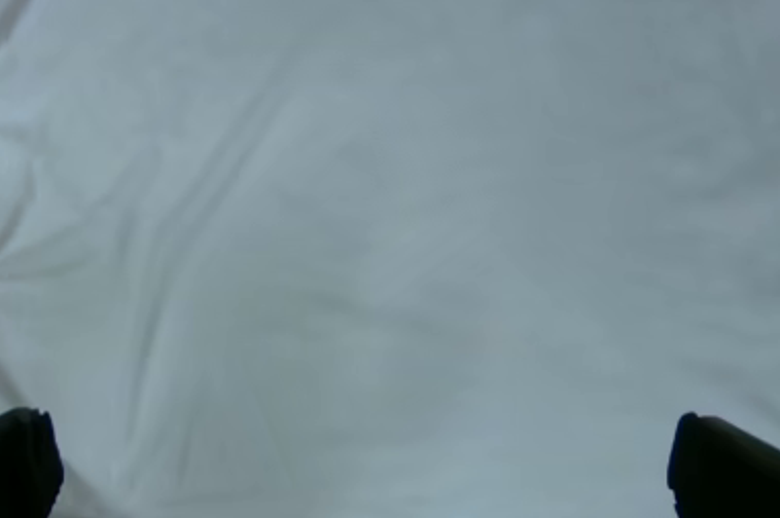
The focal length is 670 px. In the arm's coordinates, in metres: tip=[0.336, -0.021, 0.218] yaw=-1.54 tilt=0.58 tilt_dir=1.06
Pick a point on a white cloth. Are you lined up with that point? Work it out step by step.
White cloth: at (400, 214)
Where the gripper would land: (622, 215)
Gap right in the image ≈ -0.110 m
Gap up in the image ≈ -0.010 m
Image right, in the arm's axes = (cos(yaw), sin(yaw)) = (cos(-1.54), sin(-1.54)) = (0.031, -1.000)
Image up, in the arm's axes = (-sin(yaw), cos(yaw)) = (1.000, 0.031)
Move = gap right × image right + gap up × image up = -0.110 × (0.031, -1.000) + (-0.010) × (1.000, 0.031) = (-0.013, 0.110) m
Target = tip + move = (0.336, -0.021) + (-0.013, 0.110) = (0.323, 0.089) m
Length of the move = √((-0.013)² + 0.110²) = 0.111 m
Lined up (within 0.02 m)? 0.111 ≥ 0.02, so no
